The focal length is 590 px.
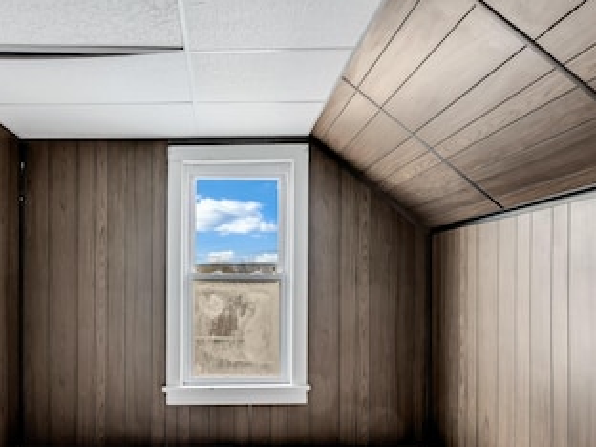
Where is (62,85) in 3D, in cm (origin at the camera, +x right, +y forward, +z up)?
(-113, 275, 65)

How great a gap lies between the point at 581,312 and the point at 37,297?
3.05m

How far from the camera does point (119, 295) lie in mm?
3745

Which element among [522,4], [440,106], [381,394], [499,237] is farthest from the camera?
[381,394]

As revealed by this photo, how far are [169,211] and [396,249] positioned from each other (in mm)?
1527

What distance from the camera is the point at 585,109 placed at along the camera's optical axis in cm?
205

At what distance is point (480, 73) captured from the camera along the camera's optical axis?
220cm

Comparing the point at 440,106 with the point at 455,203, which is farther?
the point at 455,203

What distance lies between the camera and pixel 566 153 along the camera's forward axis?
234 centimetres

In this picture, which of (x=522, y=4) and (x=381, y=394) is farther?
(x=381, y=394)

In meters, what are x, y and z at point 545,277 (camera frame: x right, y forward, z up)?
(1.07, 2.78, -0.25)

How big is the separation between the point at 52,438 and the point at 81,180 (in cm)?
171

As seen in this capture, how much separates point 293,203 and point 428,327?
1.22 metres

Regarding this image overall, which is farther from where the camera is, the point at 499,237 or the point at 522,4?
the point at 499,237

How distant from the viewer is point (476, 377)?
338 centimetres

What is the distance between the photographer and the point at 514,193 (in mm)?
2906

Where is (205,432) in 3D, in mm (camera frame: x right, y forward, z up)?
(-615, 3756, -1385)

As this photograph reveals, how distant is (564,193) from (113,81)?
2.02m

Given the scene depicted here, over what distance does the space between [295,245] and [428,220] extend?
2.83 feet

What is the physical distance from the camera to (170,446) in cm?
371

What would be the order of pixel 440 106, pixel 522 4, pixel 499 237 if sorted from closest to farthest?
pixel 522 4, pixel 440 106, pixel 499 237

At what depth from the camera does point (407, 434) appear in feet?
13.0

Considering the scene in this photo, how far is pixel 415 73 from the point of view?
96.7 inches
